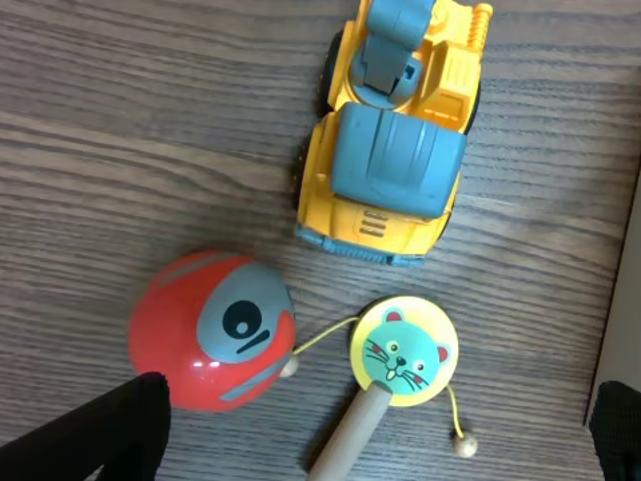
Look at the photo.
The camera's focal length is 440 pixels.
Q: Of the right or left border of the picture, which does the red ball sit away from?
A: right
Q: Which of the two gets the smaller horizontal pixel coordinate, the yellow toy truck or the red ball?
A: the red ball
